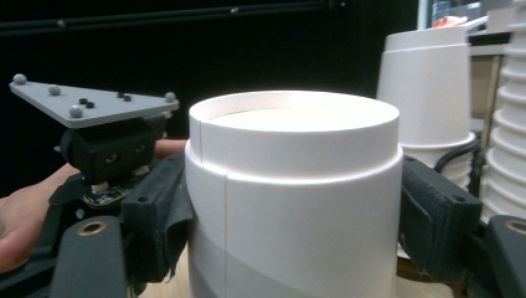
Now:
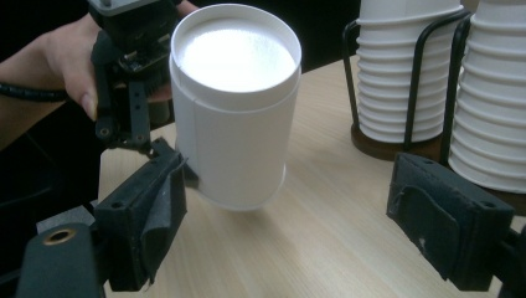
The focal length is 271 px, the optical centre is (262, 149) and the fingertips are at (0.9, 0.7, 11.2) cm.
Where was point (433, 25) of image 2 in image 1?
[450, 155]
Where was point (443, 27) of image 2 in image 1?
[458, 157]
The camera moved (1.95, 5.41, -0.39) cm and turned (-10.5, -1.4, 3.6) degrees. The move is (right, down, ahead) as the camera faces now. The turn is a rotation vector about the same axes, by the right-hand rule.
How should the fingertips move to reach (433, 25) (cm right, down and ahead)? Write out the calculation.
Same point in image 1: (450, 155)
Lens distortion: small
Without the rotation = (450, 155) rotated by (10.5, 1.4, -3.6) degrees = (462, 92)
Disparity in y = 92 - 25 = 67 px
Pixels from centre = 92 - 149 = -57 px
Depth = (focal length * move down - pixels from centre * move ahead) / disparity = (271 * 5.41 - (-57) * (-0.39)) / 67 = (1466.11 - 22.23) / 67 = 1443.88 / 67 = 21.6 cm
Right of the camera: about 13.8 cm
Down from the camera: about -10.0 cm
Offset = (right, down, depth) - fingertips = (13.8, -10.0, 21.6) - (0.9, 0.7, 11.2) = (12.9, -10.7, 10.4) cm
Is that point where the fingertips would close? no
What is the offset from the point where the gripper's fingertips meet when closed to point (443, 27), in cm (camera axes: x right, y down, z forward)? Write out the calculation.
Same point in image 1: (458, 157)
Lens distortion: small
Without the rotation = (458, 157) rotated by (10.5, 1.4, -3.6) degrees = (470, 94)
Disparity in y = 94 - 27 = 67 px
Pixels from centre = 94 - 149 = -55 px
Depth = (focal length * move down - pixels from centre * move ahead) / disparity = (271 * 5.41 - (-55) * (-0.39)) / 67 = (1466.11 - 21.45) / 67 = 1444.66 / 67 = 21.6 cm
Right of the camera: about 14.6 cm
Down from the camera: about -9.8 cm
Offset = (right, down, depth) - fingertips = (14.6, -9.8, 21.6) - (0.9, 0.7, 11.2) = (13.7, -10.5, 10.4) cm
Is that point where the fingertips would close? no
